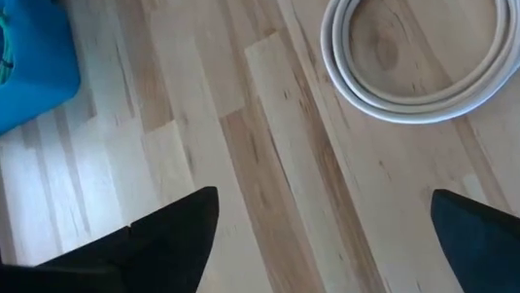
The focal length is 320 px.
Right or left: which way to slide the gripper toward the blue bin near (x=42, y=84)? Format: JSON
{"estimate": "left"}
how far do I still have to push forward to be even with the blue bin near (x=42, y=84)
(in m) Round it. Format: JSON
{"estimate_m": 0.21}
